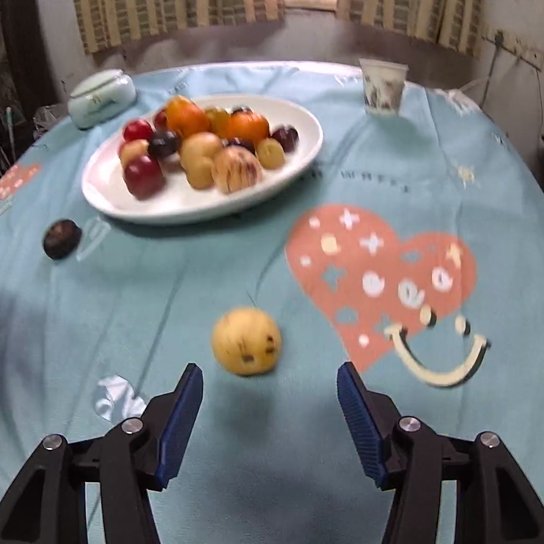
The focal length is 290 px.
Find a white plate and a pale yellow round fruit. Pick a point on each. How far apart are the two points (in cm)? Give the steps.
White plate: pixel (107, 174), depth ≈ 26.6 cm
Pale yellow round fruit: pixel (245, 342), depth ≈ 14.7 cm
Difference in the image plane ≈ 23.4 cm
Depth difference = 26.6 − 14.7 = 11.9 cm
Straight-line distance = √(difference in the image plane² + depth difference²) = √(23.4² + 11.9²) = 26.3 cm
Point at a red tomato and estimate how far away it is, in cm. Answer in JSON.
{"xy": [135, 130], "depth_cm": 24.4}
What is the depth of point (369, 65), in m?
0.282
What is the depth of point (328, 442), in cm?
14.5
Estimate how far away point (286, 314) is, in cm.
18.6
